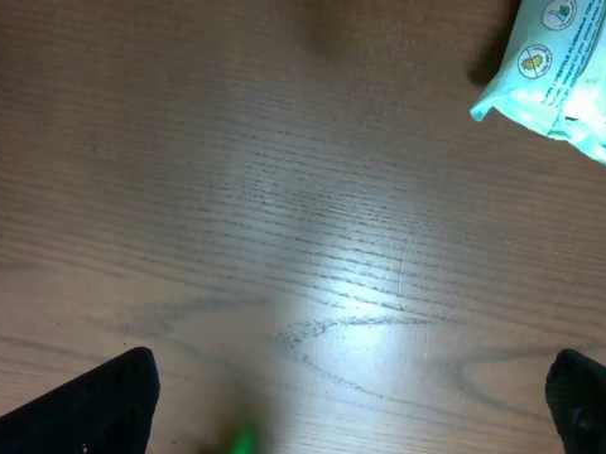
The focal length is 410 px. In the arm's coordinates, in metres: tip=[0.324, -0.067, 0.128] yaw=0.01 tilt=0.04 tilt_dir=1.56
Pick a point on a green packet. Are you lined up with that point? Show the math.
Green packet: at (596, 51)
Going straight down, the gripper lands at: (347, 185)
Error right in the image ≈ 0.099 m
Error up in the image ≈ 0.069 m
Image right, in the arm's axes = (cos(yaw), sin(yaw)) = (cos(0.01), sin(0.01)) = (1.000, 0.010)
Image up, in the arm's axes = (-sin(yaw), cos(yaw)) = (-0.010, 1.000)
Move = error right · image right + error up · image up = 0.099 · (1.000, 0.010) + 0.069 · (-0.010, 1.000) = (0.098, 0.070) m
Target = tip + move = (0.324, -0.067) + (0.098, 0.070) = (0.422, 0.003) m
Length of the move = √(0.098² + 0.070²) = 0.120 m
Lined up (within 0.02 m)? 0.120 ≥ 0.02, so no
